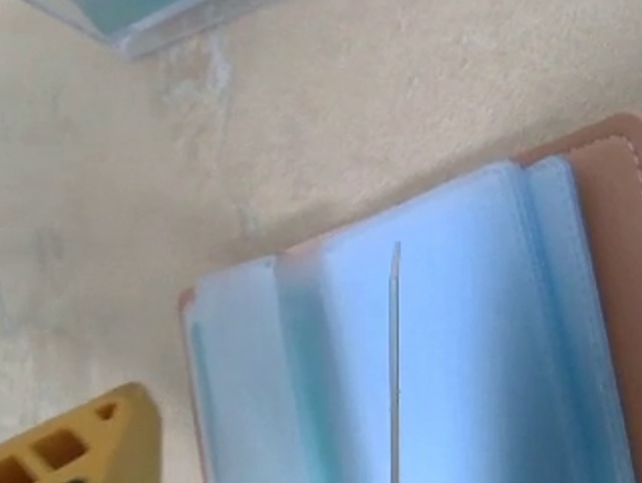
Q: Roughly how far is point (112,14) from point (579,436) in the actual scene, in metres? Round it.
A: It comes to 0.19 metres.
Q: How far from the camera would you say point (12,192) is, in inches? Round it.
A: Point (12,192) sits about 15 inches away.
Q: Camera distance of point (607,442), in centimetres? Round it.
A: Estimated at 12 centimetres.
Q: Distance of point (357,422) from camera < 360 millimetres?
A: yes
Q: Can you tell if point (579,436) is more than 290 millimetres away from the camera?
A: no
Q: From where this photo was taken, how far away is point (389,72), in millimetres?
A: The camera is 172 millimetres from point (389,72).
